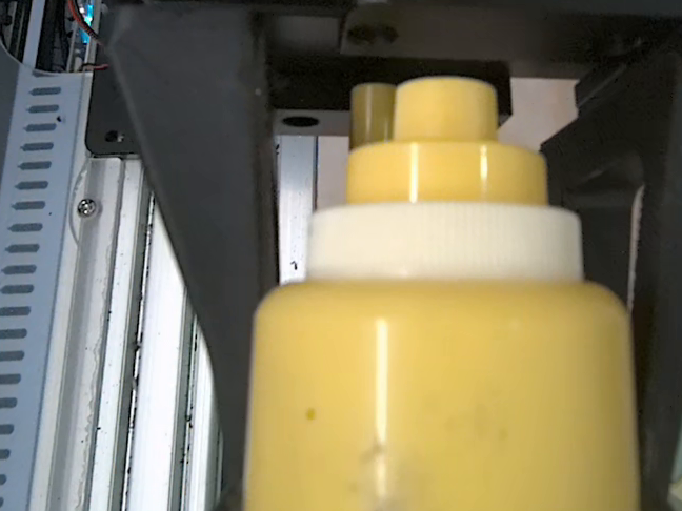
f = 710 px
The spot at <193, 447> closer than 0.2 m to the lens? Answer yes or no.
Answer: No.
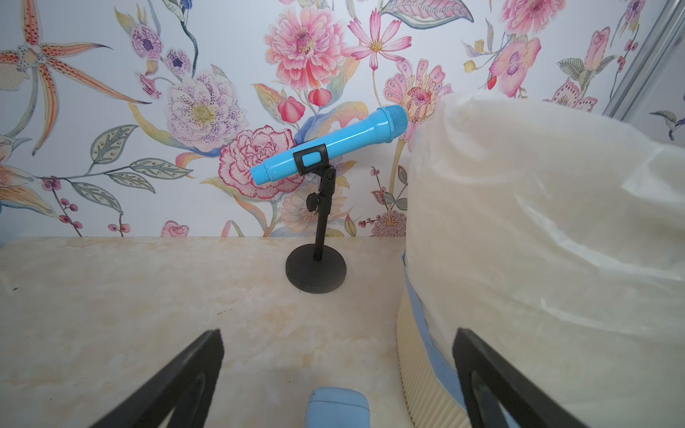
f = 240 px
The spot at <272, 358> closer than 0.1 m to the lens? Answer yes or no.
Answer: No.
